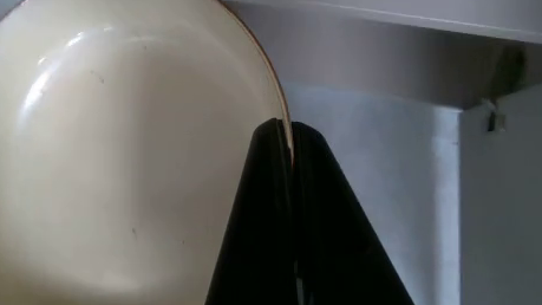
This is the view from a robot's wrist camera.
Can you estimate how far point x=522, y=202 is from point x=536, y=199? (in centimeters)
About 2.3cm, straight-line.
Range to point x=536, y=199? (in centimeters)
Somewhere near 34.9cm.
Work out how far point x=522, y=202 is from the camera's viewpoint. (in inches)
Estimated at 14.6in.
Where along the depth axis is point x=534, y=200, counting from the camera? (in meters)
I'd say 0.353m.
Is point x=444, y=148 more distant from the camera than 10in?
Yes
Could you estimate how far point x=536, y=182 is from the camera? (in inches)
13.8in or so.
